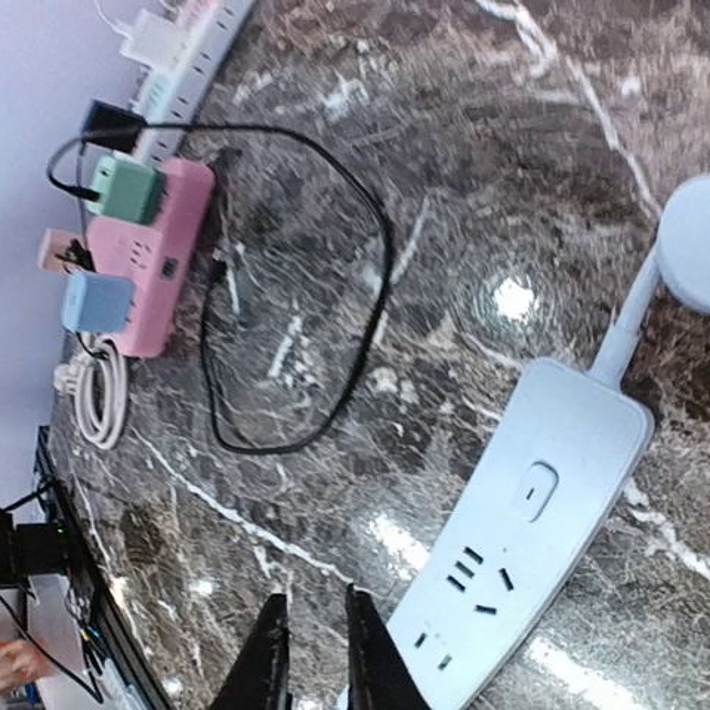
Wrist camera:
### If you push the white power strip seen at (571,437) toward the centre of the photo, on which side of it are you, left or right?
right

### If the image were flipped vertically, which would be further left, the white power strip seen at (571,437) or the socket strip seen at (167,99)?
the socket strip

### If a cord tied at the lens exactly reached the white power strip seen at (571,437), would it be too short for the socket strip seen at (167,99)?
yes

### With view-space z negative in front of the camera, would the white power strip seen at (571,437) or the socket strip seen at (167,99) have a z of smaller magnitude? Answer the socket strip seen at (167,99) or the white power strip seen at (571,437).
the white power strip

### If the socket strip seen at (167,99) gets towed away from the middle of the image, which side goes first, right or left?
left

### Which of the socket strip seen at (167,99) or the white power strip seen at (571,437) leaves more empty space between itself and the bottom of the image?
the socket strip

